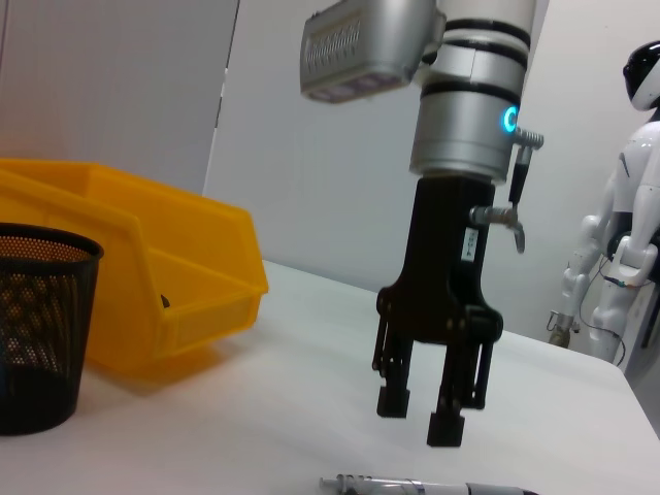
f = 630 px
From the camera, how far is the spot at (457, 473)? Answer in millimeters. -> 424
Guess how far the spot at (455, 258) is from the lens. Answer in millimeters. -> 349
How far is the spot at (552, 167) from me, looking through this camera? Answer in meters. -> 2.352
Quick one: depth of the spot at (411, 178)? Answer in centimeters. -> 83.7
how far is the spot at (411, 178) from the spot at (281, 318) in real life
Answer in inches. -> 11.4
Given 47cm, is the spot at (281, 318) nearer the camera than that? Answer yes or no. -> No
